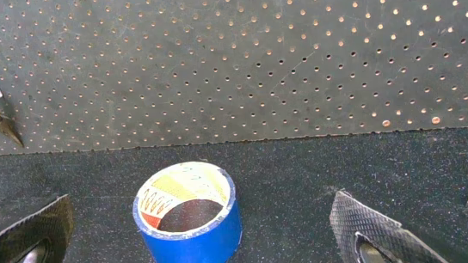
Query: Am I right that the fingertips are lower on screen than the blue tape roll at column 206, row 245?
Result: No.
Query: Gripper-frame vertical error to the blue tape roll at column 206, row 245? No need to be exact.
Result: Shift 12 cm down.
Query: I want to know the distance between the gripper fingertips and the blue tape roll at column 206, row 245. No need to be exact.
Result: The gap is 14 cm.
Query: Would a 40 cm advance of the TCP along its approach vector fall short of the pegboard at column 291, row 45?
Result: No.
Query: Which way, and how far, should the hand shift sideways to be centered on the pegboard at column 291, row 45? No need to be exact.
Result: Something like 9 cm to the right.
